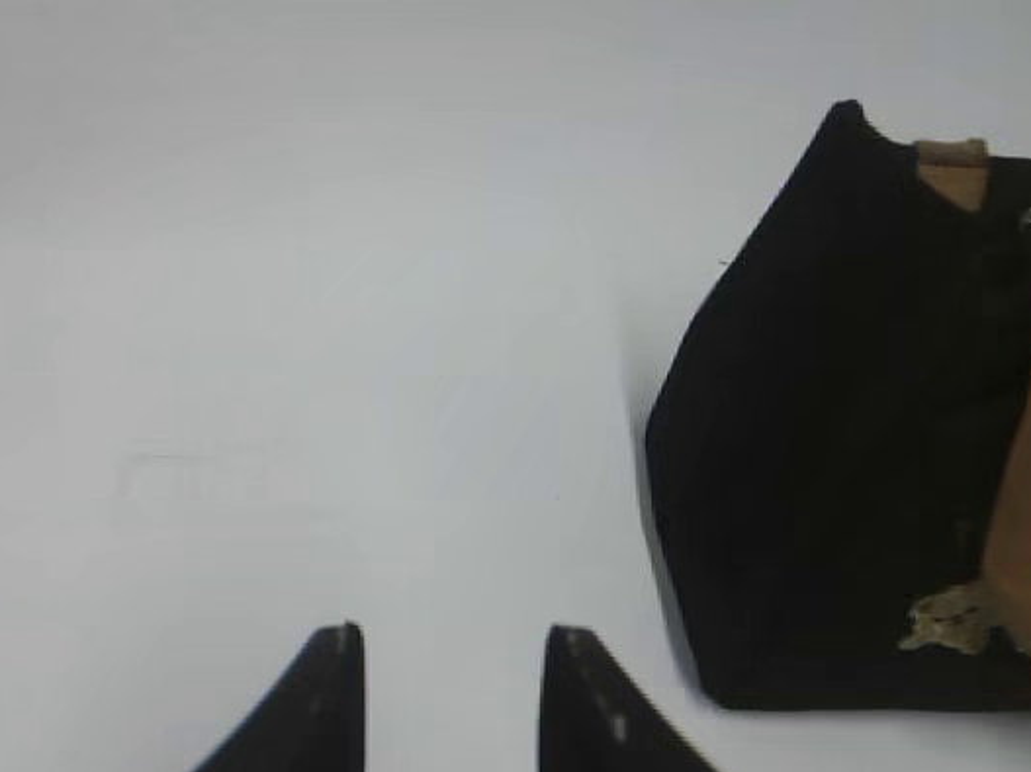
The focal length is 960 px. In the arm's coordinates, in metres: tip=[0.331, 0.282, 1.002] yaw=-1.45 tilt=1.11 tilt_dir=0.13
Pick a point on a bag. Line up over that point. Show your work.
Bag: at (826, 450)
Spot straight below the gripper: below the image
Offset right in the image ≈ 0.128 m
Offset up in the image ≈ 0.163 m
Image right, in the arm's axes = (cos(yaw), sin(yaw)) = (cos(-1.45), sin(-1.45)) = (0.121, -0.993)
Image up, in the arm's axes = (-sin(yaw), cos(yaw)) = (0.993, 0.121)
Move = offset right × image right + offset up × image up = 0.128 × (0.121, -0.993) + 0.163 × (0.993, 0.121) = (0.177, -0.107) m
Target = tip + move = (0.331, 0.282) + (0.177, -0.107) = (0.508, 0.175) m
Distance to move = √(0.177² + (-0.107)²) = 0.207 m
Lined up before moving (within 0.02 m)? 0.207 ≥ 0.02, so no
